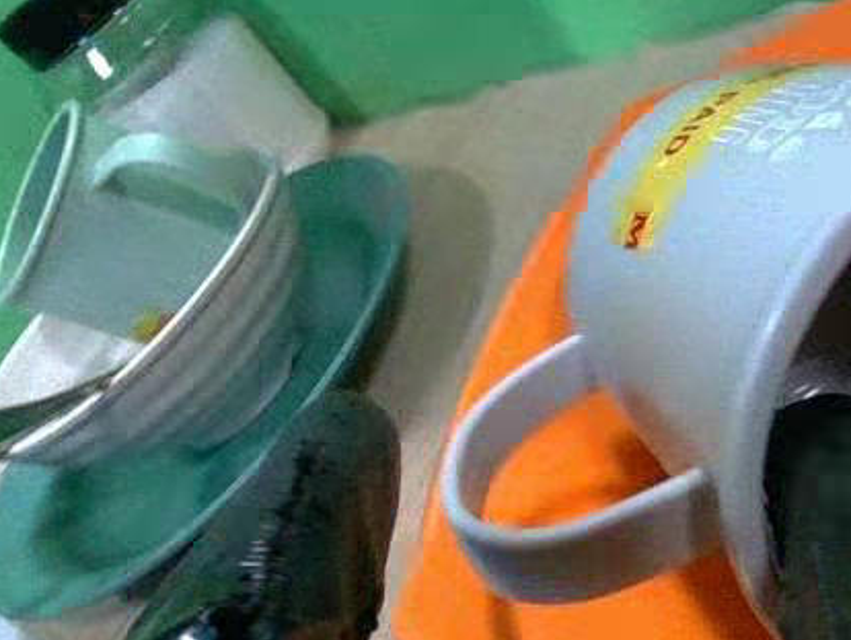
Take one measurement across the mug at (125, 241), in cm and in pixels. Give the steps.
Real size ~ 7.3 cm
Edge pixels: (101, 330), (155, 133)
Size in the image = sqrt((155 - 101)**2 + (330 - 133)**2) = 204 px
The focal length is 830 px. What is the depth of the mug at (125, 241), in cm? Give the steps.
Distance from the camera = focal length * real size / size in the image = 830 * 7.3 / 204 = 29.7 cm
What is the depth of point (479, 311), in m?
0.294
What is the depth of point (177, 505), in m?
0.324
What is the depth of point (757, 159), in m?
0.105
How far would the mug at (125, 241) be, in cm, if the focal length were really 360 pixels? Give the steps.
Distance from the camera = focal length * real size / size in the image = 360 * 7.3 / 204 = 12.9 cm
